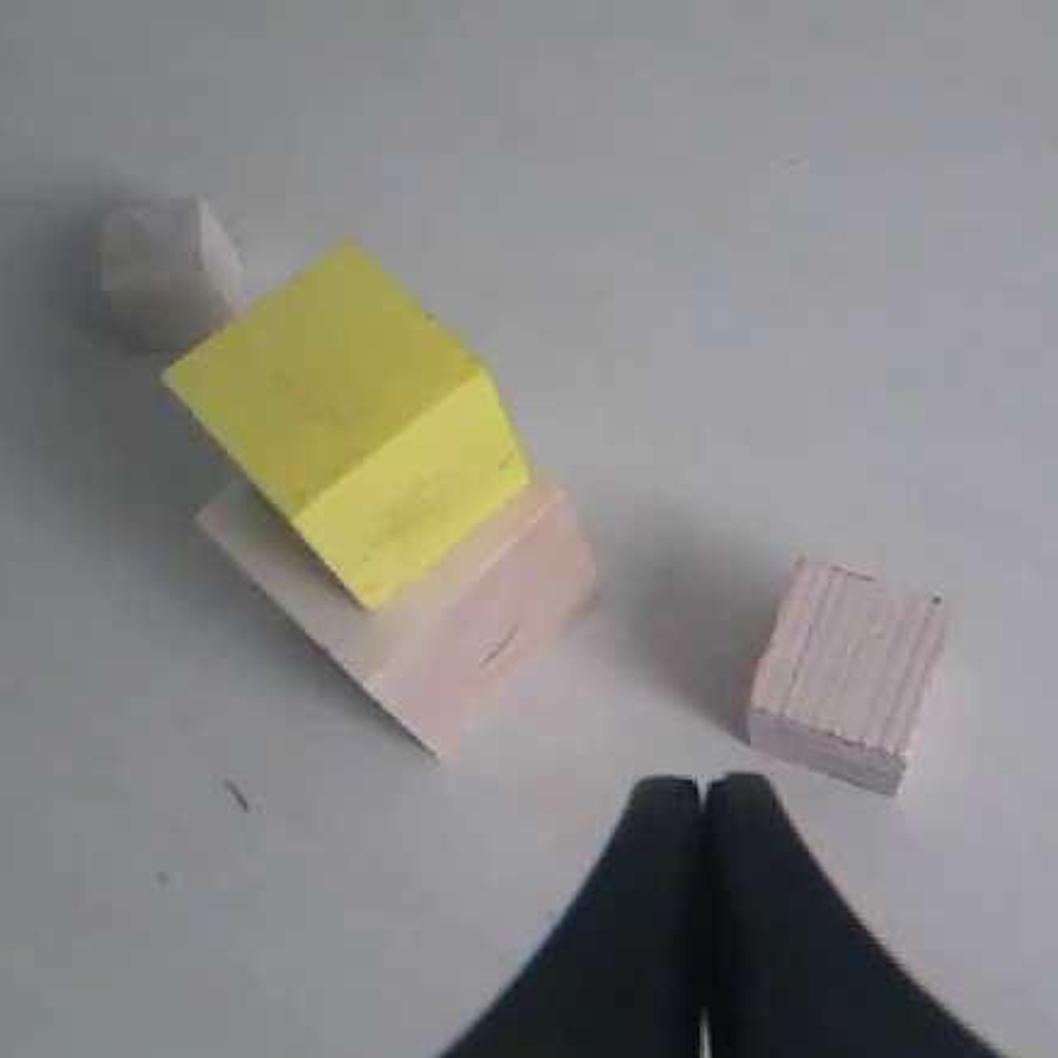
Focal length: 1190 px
Q: narrower than 110 millimetres, the smaller wood cube? Yes or no?
A: Yes.
